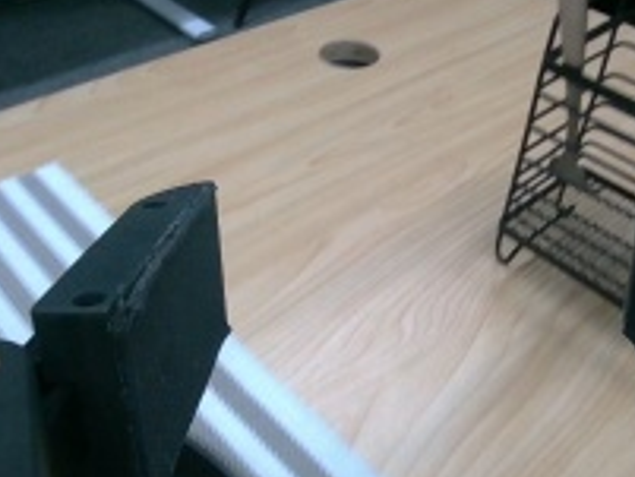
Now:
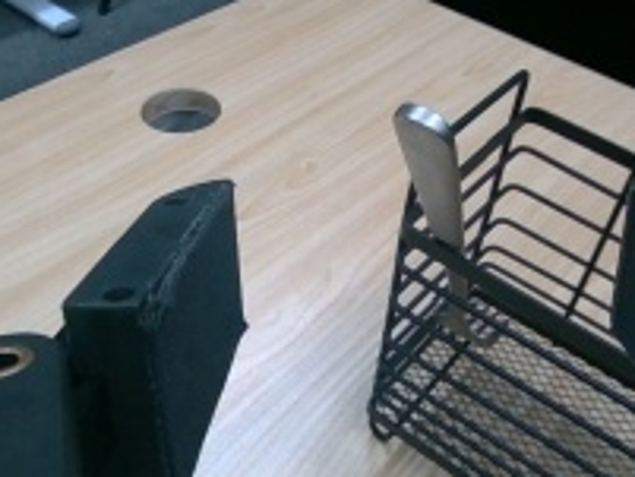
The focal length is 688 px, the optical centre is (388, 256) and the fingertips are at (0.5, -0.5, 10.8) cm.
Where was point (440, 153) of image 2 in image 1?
out of view
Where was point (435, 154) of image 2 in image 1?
out of view
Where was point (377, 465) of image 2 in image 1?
[499, 278]
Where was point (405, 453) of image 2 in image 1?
[524, 270]
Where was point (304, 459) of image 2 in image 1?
[447, 268]
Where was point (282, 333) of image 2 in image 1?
[426, 197]
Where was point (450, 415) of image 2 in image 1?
[570, 235]
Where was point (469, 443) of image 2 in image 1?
[586, 254]
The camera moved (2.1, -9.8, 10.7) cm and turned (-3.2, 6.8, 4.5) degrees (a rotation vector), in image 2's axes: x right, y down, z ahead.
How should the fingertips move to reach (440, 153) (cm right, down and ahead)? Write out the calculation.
Same point in image 1: out of view, so can't triangulate
Depth by eye ~ 13.5 cm
Right of the camera = (x - centre x) * depth / focal length = (440 - 388) * 13.5 / 688 = 1.0 cm
Down from the camera = (y - centre y) * depth / focal length = (153 - 256) * 13.5 / 688 = -2.0 cm
Offset = (right, down, depth) - fingertips = (1.0, -2.0, 13.5) - (0.5, -0.5, 10.8) = (0.5, -1.5, 2.7) cm
Between the fingers? no
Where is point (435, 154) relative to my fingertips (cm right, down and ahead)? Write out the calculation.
Same point in image 1: out of view, so can't triangulate
Depth by eye ~ 13.6 cm
Right of the camera = (x - centre x) * depth / focal length = (435 - 388) * 13.6 / 688 = 0.9 cm
Down from the camera = (y - centre y) * depth / focal length = (154 - 256) * 13.6 / 688 = -2.0 cm
Offset = (right, down, depth) - fingertips = (0.9, -2.0, 13.6) - (0.5, -0.5, 10.8) = (0.4, -1.5, 2.8) cm
Between the fingers? no
